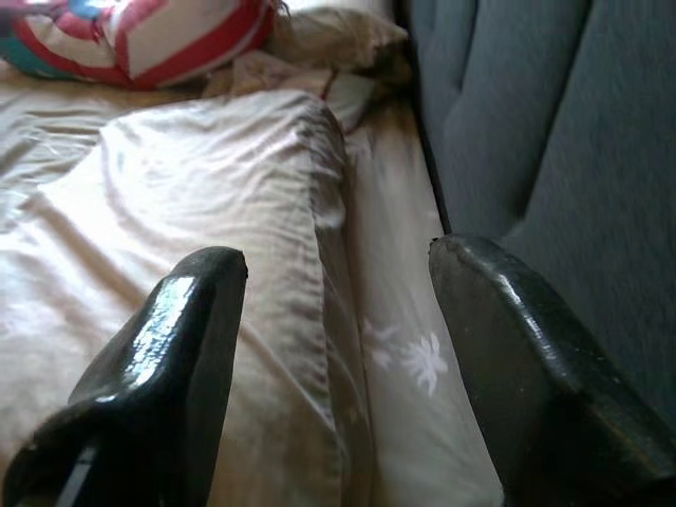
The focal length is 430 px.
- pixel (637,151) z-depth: 6.9 in.
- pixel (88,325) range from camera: 13.1 in.
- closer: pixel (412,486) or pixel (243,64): Pixel (412,486).
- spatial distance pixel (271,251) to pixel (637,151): 11.0 in.
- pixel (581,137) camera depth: 8.7 in.
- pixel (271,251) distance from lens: 15.1 in.
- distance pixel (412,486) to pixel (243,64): 31.0 in.
